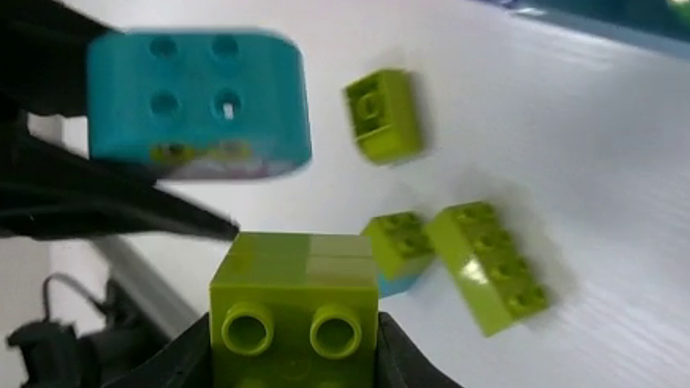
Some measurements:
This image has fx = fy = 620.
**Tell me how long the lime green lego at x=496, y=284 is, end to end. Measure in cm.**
6.3 cm

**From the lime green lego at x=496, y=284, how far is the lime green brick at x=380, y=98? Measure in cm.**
12.1 cm

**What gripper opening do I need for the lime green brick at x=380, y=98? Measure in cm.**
3.7 cm

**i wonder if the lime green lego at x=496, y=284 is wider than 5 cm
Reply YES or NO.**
NO

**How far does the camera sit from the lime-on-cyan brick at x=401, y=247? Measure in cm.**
33.4 cm

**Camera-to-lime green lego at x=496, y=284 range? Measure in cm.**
28.9 cm

